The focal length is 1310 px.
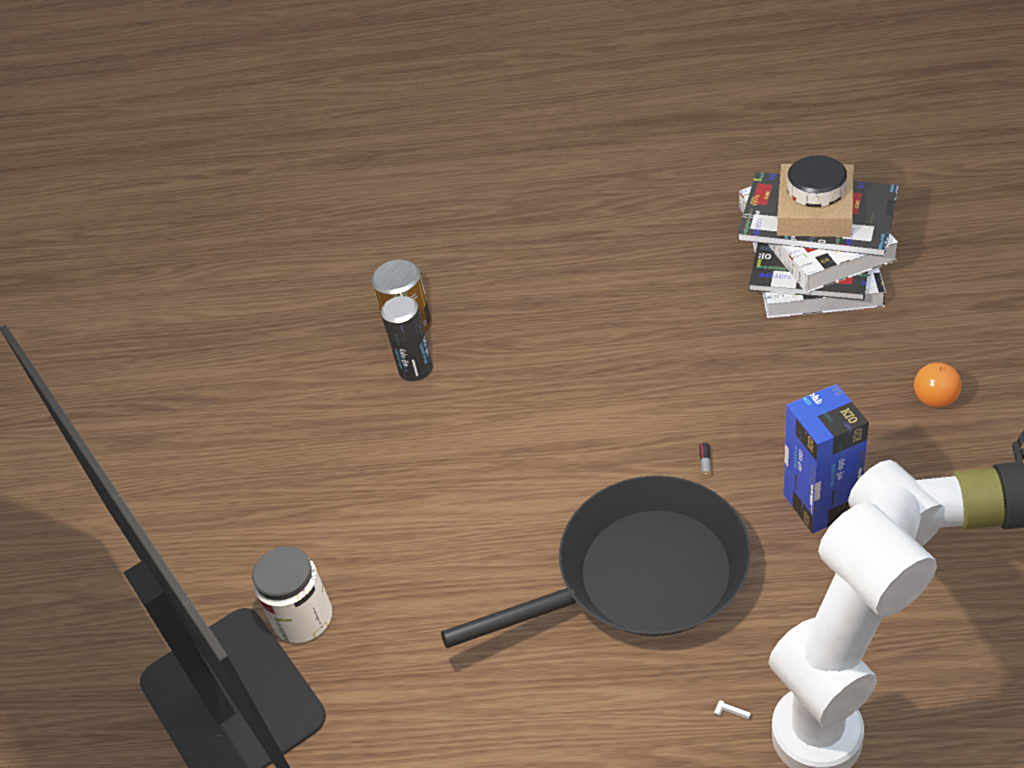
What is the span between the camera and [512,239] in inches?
84.52

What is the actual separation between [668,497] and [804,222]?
1.564 ft

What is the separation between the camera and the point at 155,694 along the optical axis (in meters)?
1.64

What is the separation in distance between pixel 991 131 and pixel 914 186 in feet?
0.62

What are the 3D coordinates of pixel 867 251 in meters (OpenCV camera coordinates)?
(0.515, -0.192, 1.900)

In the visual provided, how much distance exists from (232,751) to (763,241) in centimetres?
103.3

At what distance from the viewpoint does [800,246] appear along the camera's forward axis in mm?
1931

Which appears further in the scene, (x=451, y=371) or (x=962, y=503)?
(x=451, y=371)

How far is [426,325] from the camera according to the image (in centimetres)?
201.3

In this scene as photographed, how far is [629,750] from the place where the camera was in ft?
4.98

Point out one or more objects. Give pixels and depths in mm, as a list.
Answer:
- hex key (731, 710): 1528 mm
- monitor (239, 633): 1687 mm

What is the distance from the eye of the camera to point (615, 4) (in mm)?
2575

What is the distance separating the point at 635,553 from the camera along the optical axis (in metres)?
1.70

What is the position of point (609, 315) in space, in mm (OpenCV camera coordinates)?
(149, -104, 1999)

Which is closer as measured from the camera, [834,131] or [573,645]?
[573,645]

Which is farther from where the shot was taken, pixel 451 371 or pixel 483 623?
pixel 451 371

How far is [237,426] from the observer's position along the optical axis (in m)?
1.95

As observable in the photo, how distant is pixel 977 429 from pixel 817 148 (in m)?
0.64
